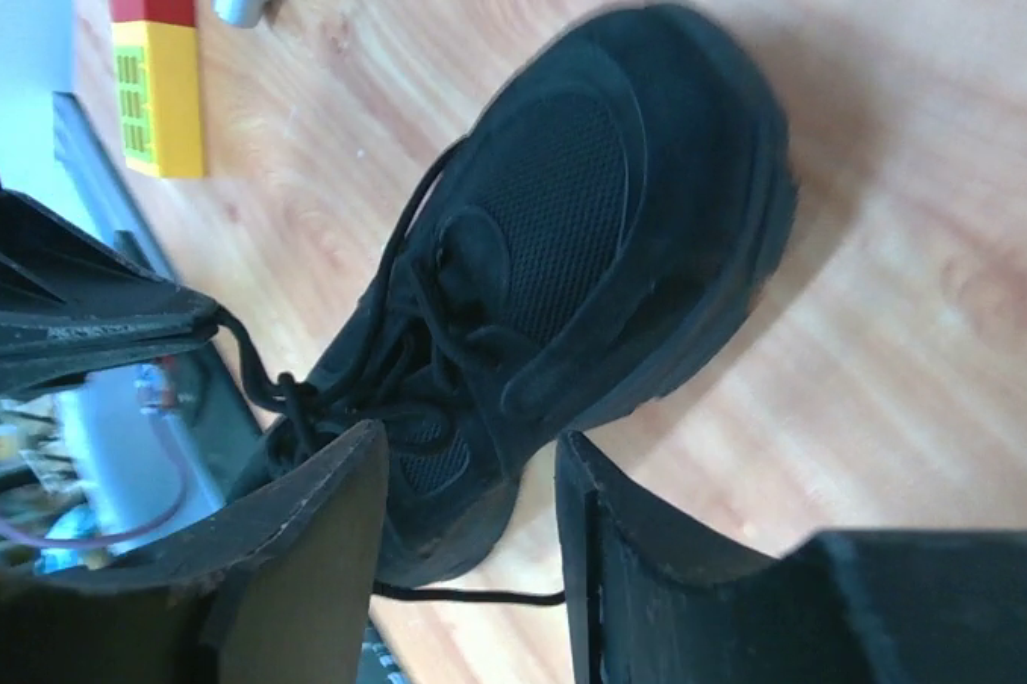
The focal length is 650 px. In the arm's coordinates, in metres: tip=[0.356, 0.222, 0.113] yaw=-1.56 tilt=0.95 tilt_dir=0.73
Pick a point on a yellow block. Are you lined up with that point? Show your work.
Yellow block: at (155, 46)
Going straight down, the gripper lands at: (591, 395)
Error right in the picture ≈ -0.361 m
Error up in the picture ≈ 0.159 m
Picture right, in the arm's axes = (cos(yaw), sin(yaw)) = (cos(-1.56), sin(-1.56)) = (0.011, -1.000)
Picture up, in the arm's axes = (-sin(yaw), cos(yaw)) = (1.000, 0.011)
Move = error right * picture right + error up * picture up = -0.361 * (0.011, -1.000) + 0.159 * (1.000, 0.011) = (0.155, 0.363) m
New position = tip + move = (0.356, 0.222) + (0.155, 0.363) = (0.511, 0.585) m
Distance to move = sqrt(0.155^2 + 0.363^2) = 0.395 m
Lined up (within 0.02 m)? 0.395 >= 0.02, so no
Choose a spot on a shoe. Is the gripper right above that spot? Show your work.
Shoe: at (583, 250)
Going straight down, the gripper lands at: (591, 395)
Error right in the picture ≈ 0.007 m
Error up in the picture ≈ 0.042 m
Picture right, in the arm's axes = (cos(yaw), sin(yaw)) = (cos(-1.56), sin(-1.56)) = (0.011, -1.000)
Picture up, in the arm's axes = (-sin(yaw), cos(yaw)) = (1.000, 0.011)
Move = error right * picture right + error up * picture up = 0.007 * (0.011, -1.000) + 0.042 * (1.000, 0.011) = (0.042, -0.007) m
New position = tip + move = (0.356, 0.222) + (0.042, -0.007) = (0.398, 0.215) m
Distance to move = sqrt(0.042^2 + (-0.007)^2) = 0.043 m
Lined up (within 0.02 m)? 0.043 >= 0.02, so no
